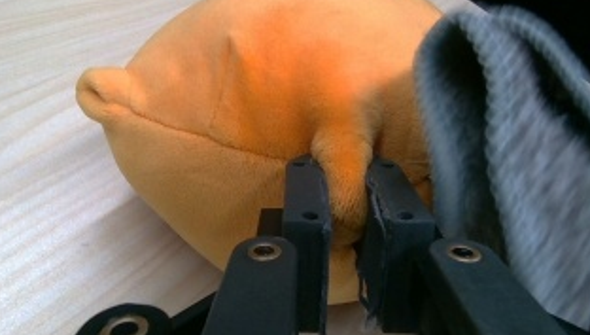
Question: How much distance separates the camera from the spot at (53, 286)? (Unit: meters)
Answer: 0.147

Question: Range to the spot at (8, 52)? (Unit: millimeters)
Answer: 204

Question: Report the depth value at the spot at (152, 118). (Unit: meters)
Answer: 0.114

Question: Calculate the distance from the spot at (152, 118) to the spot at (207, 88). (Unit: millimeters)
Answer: 20

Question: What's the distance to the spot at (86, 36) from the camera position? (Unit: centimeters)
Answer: 22.7

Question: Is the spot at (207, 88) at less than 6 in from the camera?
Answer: Yes

